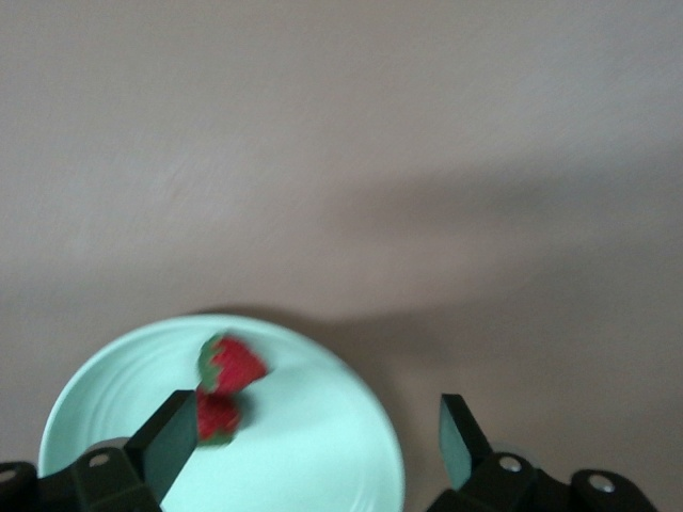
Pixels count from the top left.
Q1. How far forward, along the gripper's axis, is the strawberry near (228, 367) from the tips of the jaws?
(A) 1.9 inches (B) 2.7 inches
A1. (A)

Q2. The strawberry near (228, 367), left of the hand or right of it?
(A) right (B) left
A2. (B)

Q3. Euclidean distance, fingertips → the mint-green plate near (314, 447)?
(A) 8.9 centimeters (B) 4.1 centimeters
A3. (A)

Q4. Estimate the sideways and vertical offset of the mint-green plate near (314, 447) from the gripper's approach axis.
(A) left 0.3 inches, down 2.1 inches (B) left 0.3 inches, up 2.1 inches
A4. (A)

